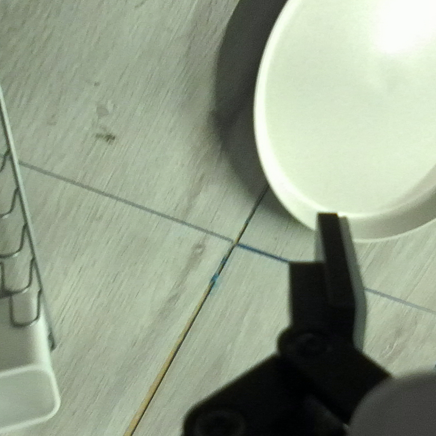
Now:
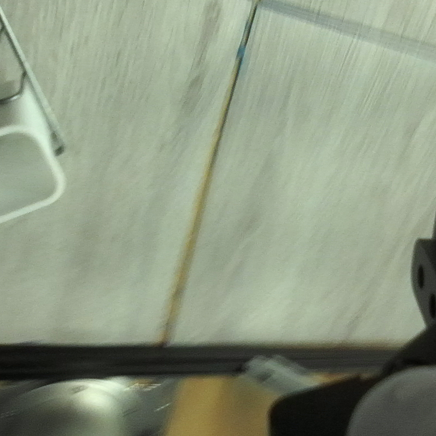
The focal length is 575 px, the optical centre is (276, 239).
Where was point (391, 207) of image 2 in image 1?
hidden
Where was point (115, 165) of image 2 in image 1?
[91, 355]
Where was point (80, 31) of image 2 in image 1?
[89, 257]
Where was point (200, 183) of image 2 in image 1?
[159, 373]
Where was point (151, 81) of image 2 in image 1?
[137, 295]
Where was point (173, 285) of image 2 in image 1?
out of view
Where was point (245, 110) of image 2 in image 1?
[208, 321]
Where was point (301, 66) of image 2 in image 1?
[259, 292]
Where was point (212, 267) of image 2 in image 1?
out of view
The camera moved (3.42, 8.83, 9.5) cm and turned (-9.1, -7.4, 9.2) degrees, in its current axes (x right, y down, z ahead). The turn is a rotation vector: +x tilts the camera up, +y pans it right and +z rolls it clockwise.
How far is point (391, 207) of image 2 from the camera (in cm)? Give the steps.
Same point in image 1: hidden, so can't triangulate
Depth ≈ 51.7 cm
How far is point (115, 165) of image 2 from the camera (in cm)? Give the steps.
Same point in image 1: (91, 355)
Lens distortion: small
With the camera's turn undone = (91, 355) rotated by (9.1, 7.4, -9.2) degrees = (186, 281)
Shift in y = 281 - 165 = 116 px
Pixels from centre = 281 - 239 = 42 px
Depth = (focal length * move down - pixels from centre * move ahead) / shift = (575 * 8.83 - 42 * 9.5) / 116 = (5077.25 - 399) / 116 = 4678.25 / 116 = 40.3 cm
